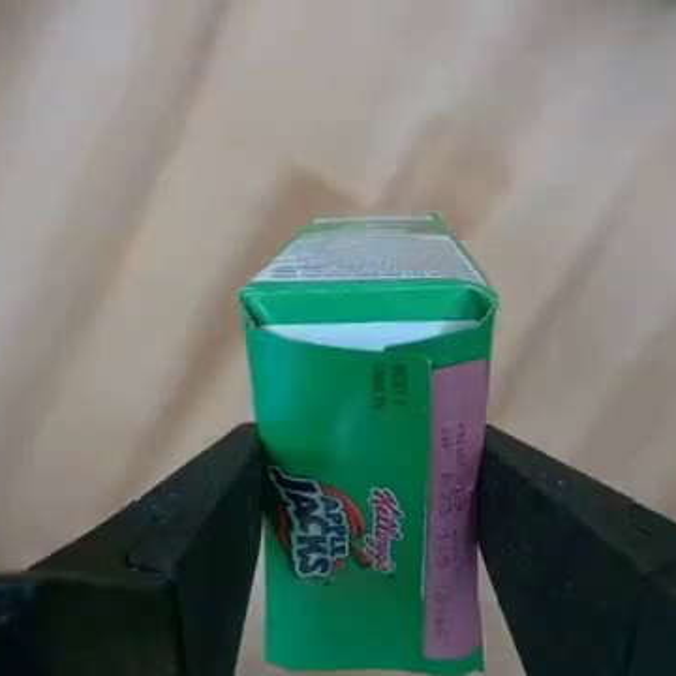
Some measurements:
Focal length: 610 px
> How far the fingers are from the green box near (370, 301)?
Estimated at 3.2 centimeters.
